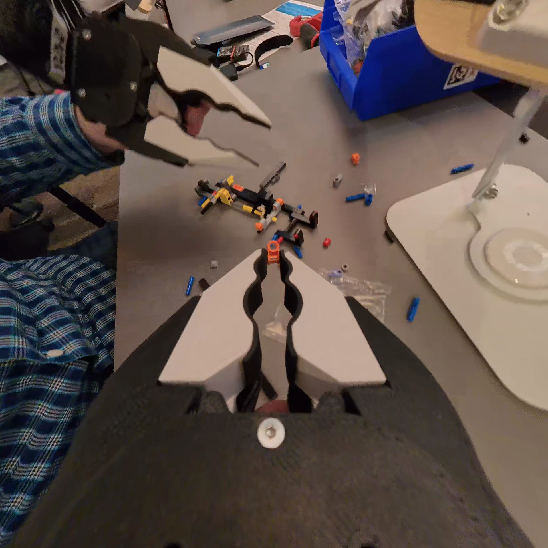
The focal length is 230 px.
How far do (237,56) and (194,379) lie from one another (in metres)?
0.743

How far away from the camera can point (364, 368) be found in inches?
2.64

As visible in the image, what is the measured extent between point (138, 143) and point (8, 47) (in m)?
0.085

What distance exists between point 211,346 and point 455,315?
0.235 m

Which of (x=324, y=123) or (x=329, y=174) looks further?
(x=324, y=123)

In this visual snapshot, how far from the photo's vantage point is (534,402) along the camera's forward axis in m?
0.176

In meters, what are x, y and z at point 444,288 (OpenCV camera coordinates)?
(0.167, 0.014, 0.225)

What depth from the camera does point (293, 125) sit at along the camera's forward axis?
390 mm

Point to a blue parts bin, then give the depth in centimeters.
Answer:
(385, 74), 29.6 centimeters

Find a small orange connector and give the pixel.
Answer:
(273, 252)

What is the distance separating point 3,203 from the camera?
313 mm

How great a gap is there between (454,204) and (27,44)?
0.371 meters

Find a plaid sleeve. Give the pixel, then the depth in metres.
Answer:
(44, 326), 0.227 metres

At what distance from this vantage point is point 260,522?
3.8 cm

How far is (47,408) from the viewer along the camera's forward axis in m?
0.203

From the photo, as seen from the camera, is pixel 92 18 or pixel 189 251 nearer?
pixel 92 18

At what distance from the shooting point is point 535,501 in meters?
0.156

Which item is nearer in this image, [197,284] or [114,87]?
[114,87]

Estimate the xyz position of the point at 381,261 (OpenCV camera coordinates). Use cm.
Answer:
(11.8, -1.4, 25.4)

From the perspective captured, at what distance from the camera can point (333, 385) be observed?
6.4cm
